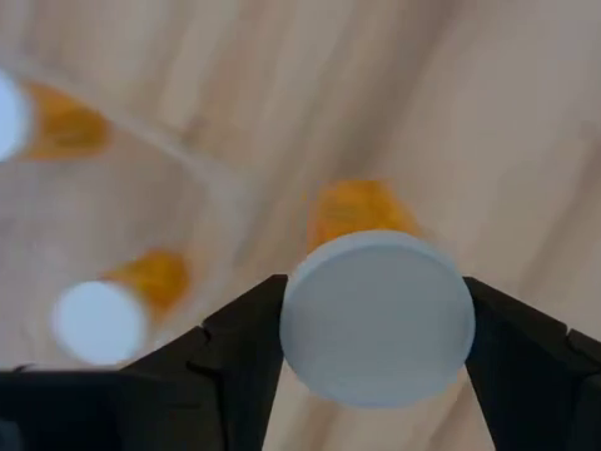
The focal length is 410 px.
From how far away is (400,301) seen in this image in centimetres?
8.7

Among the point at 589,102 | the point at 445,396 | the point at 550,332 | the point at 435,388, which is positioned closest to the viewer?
the point at 550,332

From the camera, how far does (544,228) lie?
0.785 ft

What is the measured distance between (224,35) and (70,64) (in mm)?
98

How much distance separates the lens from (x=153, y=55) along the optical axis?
0.25m

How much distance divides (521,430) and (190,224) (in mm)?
231

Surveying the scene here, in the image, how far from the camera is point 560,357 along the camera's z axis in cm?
6.0

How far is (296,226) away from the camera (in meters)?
0.26

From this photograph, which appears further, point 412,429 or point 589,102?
point 412,429

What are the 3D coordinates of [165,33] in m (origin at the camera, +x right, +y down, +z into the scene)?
(-0.080, -0.115, 0.251)

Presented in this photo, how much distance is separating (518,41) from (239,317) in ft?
0.77

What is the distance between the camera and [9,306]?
29.7cm

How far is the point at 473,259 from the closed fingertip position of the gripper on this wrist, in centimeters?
16.7

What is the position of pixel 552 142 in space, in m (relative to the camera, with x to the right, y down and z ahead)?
(0.152, -0.050, 0.230)

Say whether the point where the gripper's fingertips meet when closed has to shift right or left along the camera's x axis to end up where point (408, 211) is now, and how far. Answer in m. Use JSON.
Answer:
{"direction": "right", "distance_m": 0.047}

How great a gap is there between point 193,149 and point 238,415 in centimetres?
21.4

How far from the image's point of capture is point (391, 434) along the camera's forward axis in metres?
0.28

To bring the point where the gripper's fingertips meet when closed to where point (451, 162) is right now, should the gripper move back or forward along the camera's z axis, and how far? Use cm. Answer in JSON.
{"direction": "forward", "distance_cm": 13.3}

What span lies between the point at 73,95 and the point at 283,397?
23.9 cm

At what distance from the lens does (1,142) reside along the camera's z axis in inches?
7.89

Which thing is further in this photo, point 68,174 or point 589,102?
point 68,174

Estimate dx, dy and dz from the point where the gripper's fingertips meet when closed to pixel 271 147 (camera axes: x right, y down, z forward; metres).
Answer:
(-0.038, -0.069, 0.146)

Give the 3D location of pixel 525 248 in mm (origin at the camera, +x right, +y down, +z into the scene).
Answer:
(142, 15, 243)

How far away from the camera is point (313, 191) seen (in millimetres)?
255

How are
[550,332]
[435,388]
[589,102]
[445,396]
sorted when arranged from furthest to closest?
1. [445,396]
2. [589,102]
3. [435,388]
4. [550,332]

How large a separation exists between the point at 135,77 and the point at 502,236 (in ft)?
0.81

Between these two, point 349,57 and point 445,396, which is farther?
point 445,396
